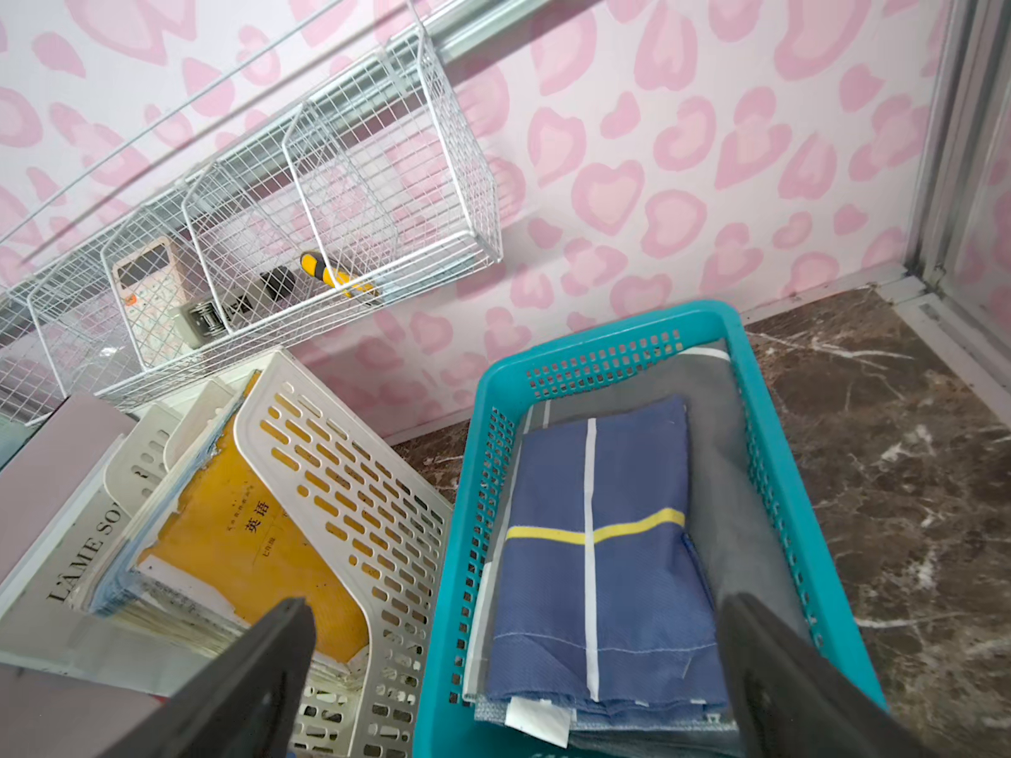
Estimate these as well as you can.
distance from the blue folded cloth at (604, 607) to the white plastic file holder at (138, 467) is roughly 15.9 inches
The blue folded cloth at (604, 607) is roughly 5.7 inches across.
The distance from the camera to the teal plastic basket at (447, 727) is 11.3 inches.
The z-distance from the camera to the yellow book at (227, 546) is 12.0 inches.
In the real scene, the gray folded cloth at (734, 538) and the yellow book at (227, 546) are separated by 13.8 inches, point to point.
